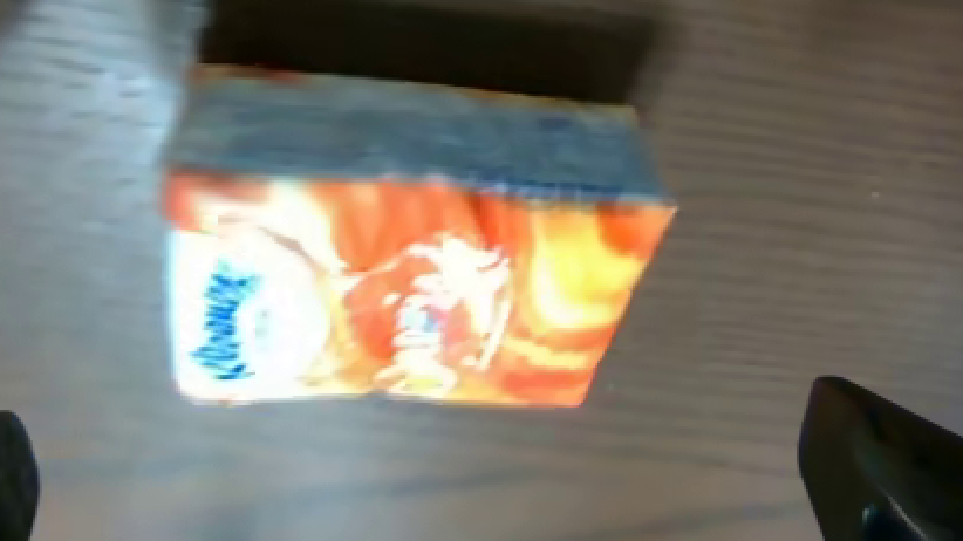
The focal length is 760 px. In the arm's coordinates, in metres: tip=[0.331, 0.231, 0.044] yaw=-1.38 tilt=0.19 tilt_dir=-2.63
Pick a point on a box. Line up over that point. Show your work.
Box: at (418, 270)
Where the gripper would land: (388, 323)
Offset right in the picture: about 0.004 m
Offset up in the picture: about 0.009 m
Picture right, in the arm's axes = (cos(yaw), sin(yaw)) = (cos(-1.38), sin(-1.38)) = (0.190, -0.982)
Picture up, in the arm's axes = (-sin(yaw), cos(yaw)) = (0.982, 0.190)
Move = offset right * picture right + offset up * picture up = 0.004 * (0.190, -0.982) + 0.009 * (0.982, 0.190) = (0.010, -0.002) m
Goal = tip + move = (0.331, 0.231) + (0.010, -0.002) = (0.341, 0.229) m
Distance to move = sqrt(0.010^2 + (-0.002)^2) = 0.010 m
Lined up to begin with (within 0.02 m)? 0.010 < 0.02, so yes
